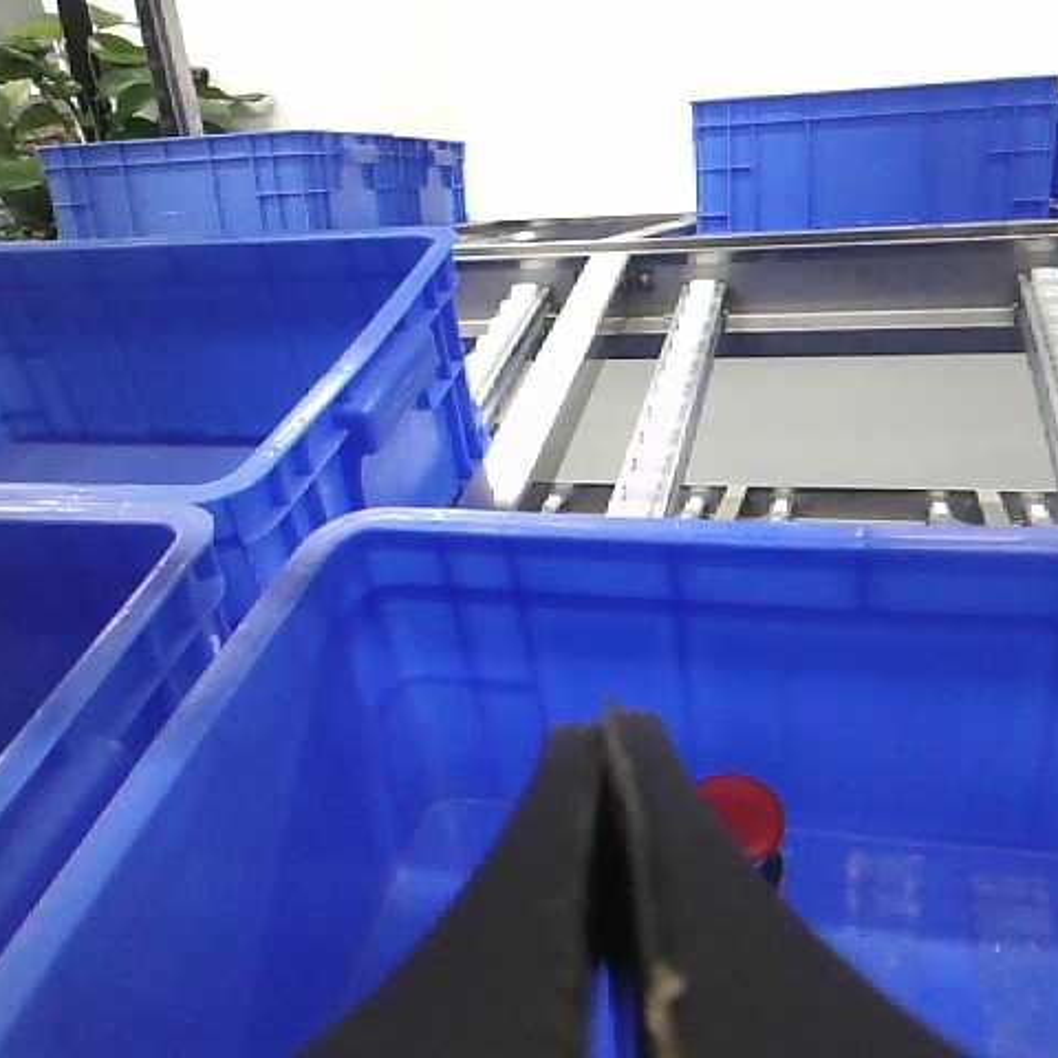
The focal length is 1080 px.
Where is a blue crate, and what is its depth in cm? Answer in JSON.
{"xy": [922, 153], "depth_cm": 133.3}
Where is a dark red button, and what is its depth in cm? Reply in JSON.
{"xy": [746, 803], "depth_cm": 40.2}
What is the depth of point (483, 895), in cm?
8.0
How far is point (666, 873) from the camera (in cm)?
8.2
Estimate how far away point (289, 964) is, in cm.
39.9
